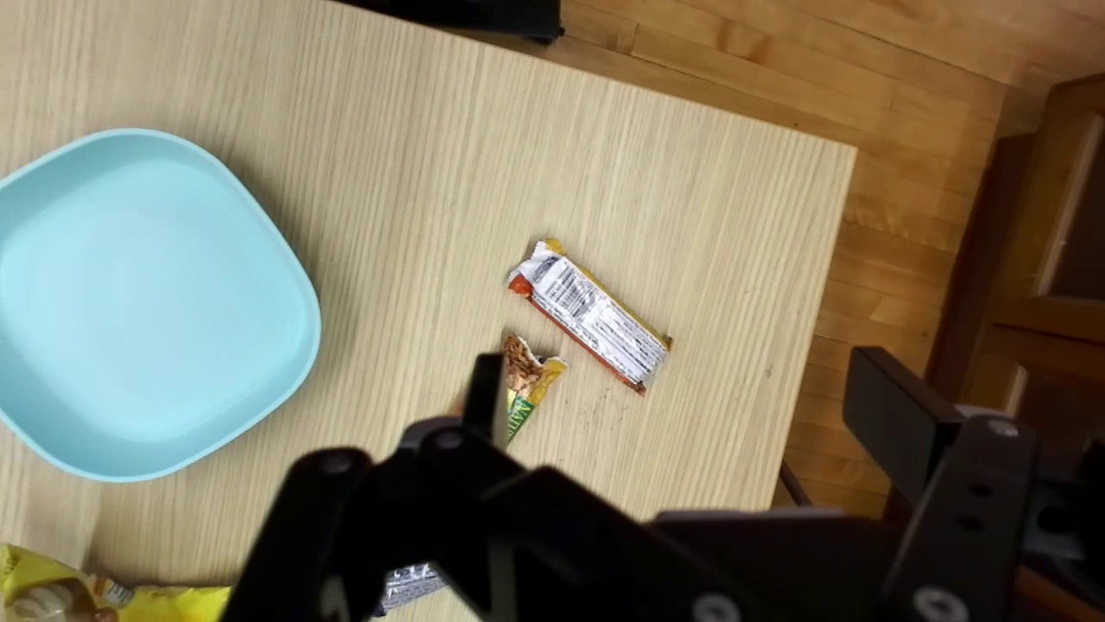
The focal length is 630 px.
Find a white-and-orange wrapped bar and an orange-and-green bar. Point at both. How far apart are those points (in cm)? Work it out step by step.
White-and-orange wrapped bar: at (596, 314), depth ~ 41.7 cm
Orange-and-green bar: at (522, 384), depth ~ 41.5 cm
Difference across the image ~ 6.7 cm
Depth difference = 41.7 - 41.5 = 0.2 cm
Distance = sqrt(difference across the image**2 + depth difference**2) = sqrt(6.7**2 + 0.2**2) = 6.7 cm
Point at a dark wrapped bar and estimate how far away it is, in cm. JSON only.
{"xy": [410, 587], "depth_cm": 42.8}
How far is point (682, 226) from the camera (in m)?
0.447
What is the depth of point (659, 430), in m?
0.463
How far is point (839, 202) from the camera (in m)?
0.465
